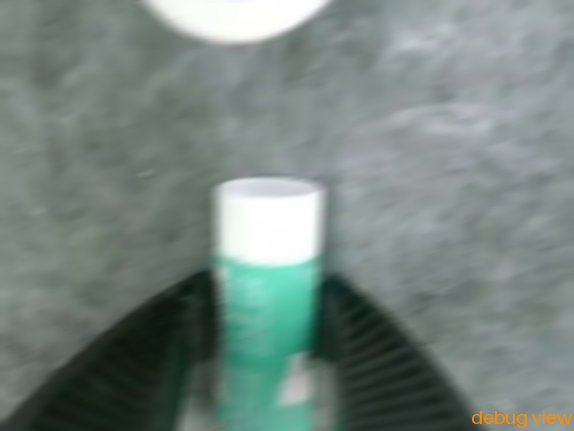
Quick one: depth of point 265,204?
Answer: 10.9 centimeters
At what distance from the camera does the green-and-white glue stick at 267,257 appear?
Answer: 11.3 centimeters
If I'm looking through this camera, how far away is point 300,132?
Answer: 11.0 centimeters
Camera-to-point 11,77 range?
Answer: 10.5 centimeters
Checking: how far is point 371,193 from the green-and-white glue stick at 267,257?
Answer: 2.4 centimeters
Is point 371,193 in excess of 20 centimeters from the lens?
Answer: no
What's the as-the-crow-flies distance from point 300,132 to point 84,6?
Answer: 4.6 centimeters
